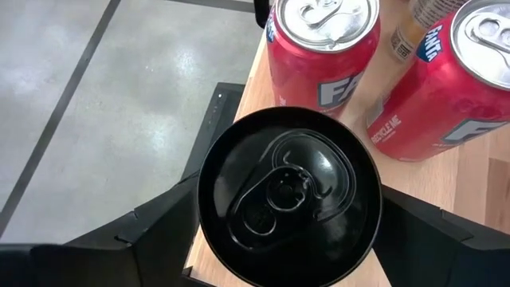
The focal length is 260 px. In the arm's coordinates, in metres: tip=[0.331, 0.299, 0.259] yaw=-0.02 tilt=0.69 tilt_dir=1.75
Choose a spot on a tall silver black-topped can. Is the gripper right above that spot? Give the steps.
Tall silver black-topped can: pixel (288, 195)
Going straight down, the gripper lands at: (280, 190)
Gap right in the image ≈ 0.004 m
Gap up in the image ≈ -0.005 m
Image right, in the arm's axes = (cos(yaw), sin(yaw)) = (cos(-0.02), sin(-0.02)) = (1.000, -0.020)
Image up, in the arm's axes = (-sin(yaw), cos(yaw)) = (0.020, 1.000)
Move = gap right · image right + gap up · image up = 0.004 · (1.000, -0.020) + (-0.005) · (0.020, 1.000) = (0.004, -0.005) m
Target = tip + move = (0.331, 0.299) + (0.004, -0.005) = (0.335, 0.294) m
Distance to move = √(0.004² + (-0.005)²) = 0.006 m
Lined up (within 0.02 m)? 0.006 < 0.02, so yes
